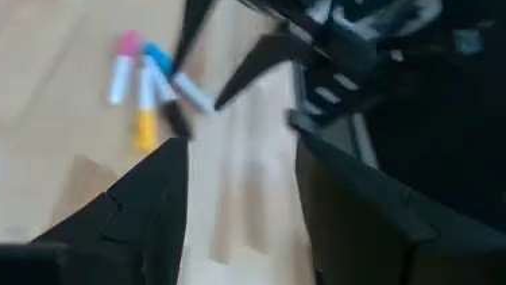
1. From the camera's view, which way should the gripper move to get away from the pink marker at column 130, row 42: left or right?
right
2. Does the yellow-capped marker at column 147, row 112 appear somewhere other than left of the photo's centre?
no
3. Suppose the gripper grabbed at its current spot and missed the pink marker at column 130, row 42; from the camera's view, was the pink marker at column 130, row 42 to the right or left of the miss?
left
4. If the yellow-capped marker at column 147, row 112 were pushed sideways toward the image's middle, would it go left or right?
right
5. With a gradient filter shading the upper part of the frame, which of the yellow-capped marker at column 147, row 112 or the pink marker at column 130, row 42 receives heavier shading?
the pink marker
